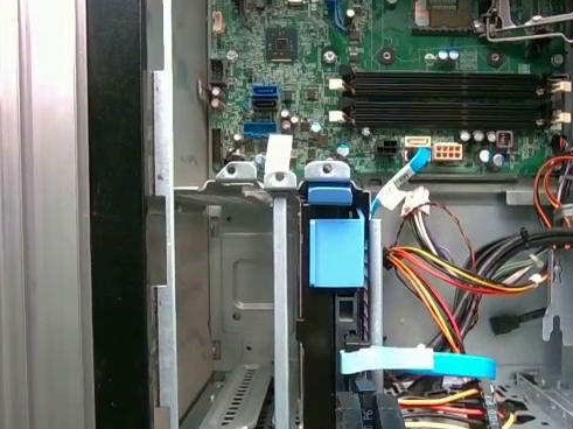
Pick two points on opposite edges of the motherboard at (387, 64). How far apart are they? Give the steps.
Real size ~ 24.3 cm
Opposite edges: (210, 62), (565, 66)
Apparent size = sqrt((565 - 210)**2 + (66 - 62)**2) = 355 px
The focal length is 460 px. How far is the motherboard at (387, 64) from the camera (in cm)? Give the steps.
Depth = focal length * real size / apparent size = 460 * 24.3 / 355 = 31.5 cm
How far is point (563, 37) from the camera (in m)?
0.300
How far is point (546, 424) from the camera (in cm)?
26.5
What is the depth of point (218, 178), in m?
0.173
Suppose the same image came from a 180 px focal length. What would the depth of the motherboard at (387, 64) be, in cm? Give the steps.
Depth = focal length * real size / apparent size = 180 * 24.3 / 355 = 12.3 cm
